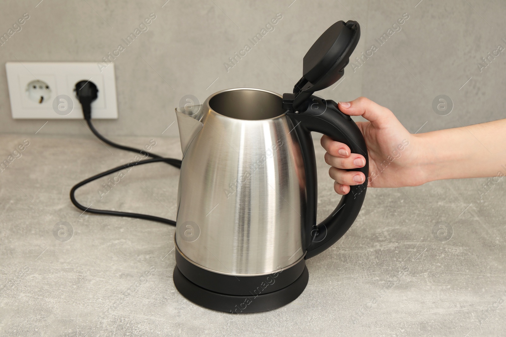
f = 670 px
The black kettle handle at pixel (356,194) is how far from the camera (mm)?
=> Maybe 688 millimetres.
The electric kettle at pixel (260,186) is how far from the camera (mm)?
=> Maybe 659 millimetres.
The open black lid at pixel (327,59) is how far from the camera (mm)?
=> Maybe 621 millimetres.
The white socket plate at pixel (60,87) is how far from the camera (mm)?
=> Maybe 1070 millimetres.
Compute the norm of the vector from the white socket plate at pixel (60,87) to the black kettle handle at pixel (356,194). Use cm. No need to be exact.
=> roughly 58 centimetres
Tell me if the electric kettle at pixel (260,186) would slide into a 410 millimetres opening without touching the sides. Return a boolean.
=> True
